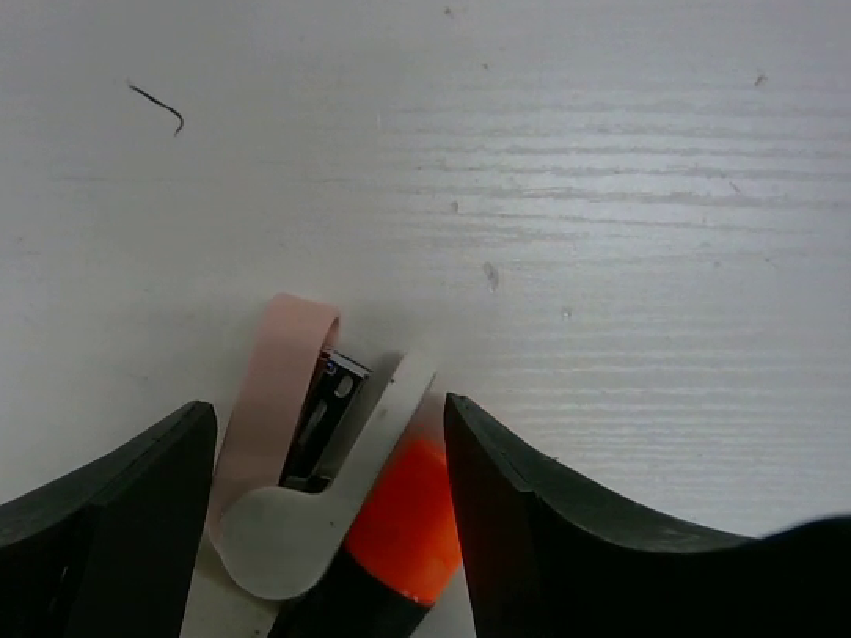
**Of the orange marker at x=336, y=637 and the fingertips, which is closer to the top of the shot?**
The fingertips

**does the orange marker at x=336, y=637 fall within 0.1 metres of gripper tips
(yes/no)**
Yes

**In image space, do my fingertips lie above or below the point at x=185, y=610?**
Above

